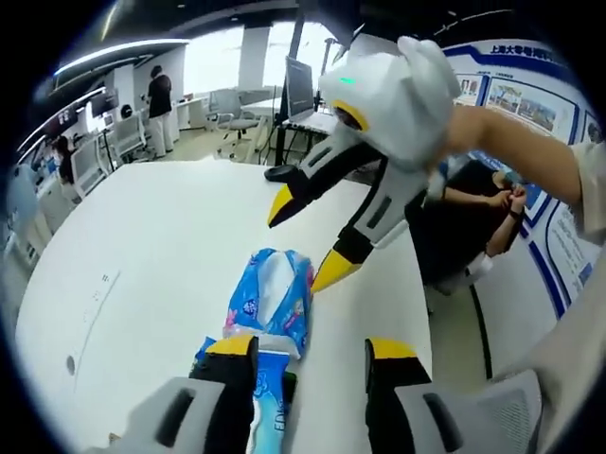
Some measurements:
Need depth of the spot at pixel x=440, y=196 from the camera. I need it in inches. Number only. 31.3
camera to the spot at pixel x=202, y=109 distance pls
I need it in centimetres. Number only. 281.3
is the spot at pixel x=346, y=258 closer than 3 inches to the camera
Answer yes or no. no
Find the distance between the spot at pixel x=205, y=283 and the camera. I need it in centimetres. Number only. 27.5
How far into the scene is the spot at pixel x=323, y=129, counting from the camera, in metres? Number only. 0.580
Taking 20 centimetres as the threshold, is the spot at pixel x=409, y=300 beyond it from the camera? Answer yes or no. yes
